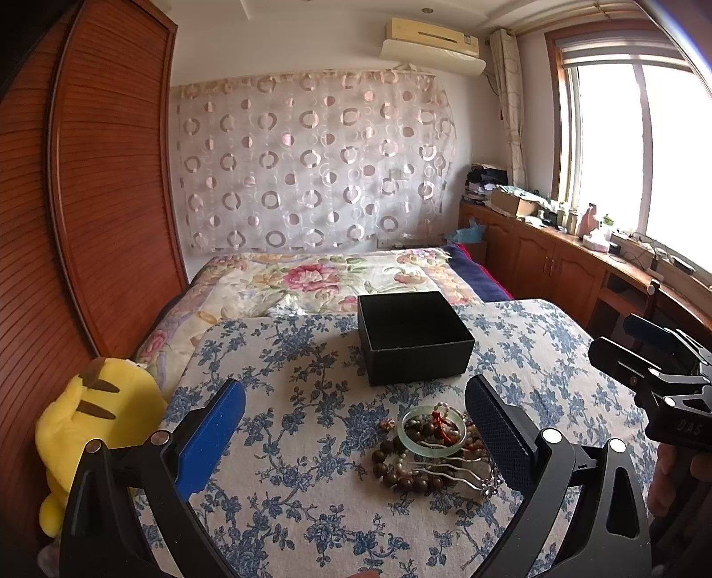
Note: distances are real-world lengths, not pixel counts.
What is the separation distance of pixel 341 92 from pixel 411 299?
203.7cm

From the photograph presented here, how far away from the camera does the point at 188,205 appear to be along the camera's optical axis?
183.4cm

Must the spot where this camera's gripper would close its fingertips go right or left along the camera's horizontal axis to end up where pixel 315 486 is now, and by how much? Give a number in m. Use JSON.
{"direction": "left", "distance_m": 0.036}

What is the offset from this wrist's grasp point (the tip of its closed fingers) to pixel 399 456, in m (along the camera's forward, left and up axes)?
(0.103, -0.043, -0.115)

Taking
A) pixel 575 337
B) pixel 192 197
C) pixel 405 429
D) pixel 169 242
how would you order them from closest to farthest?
pixel 405 429 → pixel 575 337 → pixel 169 242 → pixel 192 197

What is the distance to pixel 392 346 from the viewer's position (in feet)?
1.265

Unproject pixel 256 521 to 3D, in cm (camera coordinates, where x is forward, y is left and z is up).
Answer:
(16.8, 8.6, -19.0)

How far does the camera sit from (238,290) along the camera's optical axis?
3.713 ft

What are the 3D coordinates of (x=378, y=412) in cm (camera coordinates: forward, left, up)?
(28.5, -2.5, -12.2)

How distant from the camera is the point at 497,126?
6.181 feet

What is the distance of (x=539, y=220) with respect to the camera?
58.32 inches

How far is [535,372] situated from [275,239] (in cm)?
211.8

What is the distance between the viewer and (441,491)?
19.6 centimetres

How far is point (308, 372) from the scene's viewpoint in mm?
343

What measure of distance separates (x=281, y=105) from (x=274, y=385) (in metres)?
2.110

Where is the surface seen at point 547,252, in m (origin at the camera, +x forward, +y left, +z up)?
(1.327, -1.145, 0.298)

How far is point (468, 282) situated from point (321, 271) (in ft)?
2.370

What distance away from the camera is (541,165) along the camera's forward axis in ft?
5.176

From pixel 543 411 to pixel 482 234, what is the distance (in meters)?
1.930

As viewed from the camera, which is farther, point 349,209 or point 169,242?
point 349,209

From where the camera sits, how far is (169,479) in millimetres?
46

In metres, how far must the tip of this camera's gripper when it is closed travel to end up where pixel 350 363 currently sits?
0.230

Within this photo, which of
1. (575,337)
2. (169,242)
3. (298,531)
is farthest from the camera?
(169,242)

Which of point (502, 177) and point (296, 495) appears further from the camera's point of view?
point (502, 177)

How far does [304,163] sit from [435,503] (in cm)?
215.3

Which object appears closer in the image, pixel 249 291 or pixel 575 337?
pixel 575 337

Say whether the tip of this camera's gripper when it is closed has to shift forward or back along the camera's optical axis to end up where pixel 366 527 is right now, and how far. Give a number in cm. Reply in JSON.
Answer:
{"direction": "forward", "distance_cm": 4.0}
